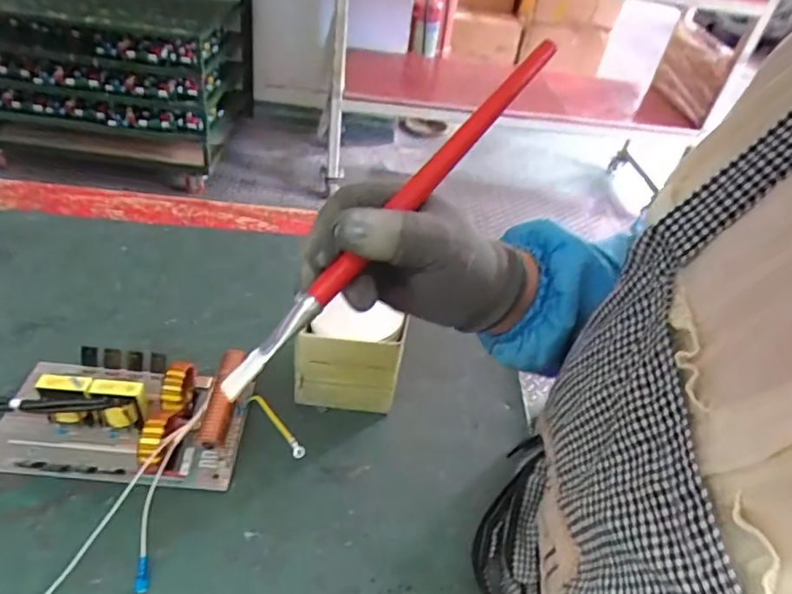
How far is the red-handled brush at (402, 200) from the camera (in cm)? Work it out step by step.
Edge pixels: (553, 42), (224, 396)
True size across the line of sight ≈ 27.7 cm
Size in pixels = √((553 − 224)² + (396 − 42)²) = 483 px
Focal length ≈ 550 px
Distance from the camera = focal length × true size ÷ size in pixels = 550 × 27.7 ÷ 483 = 31.5 cm
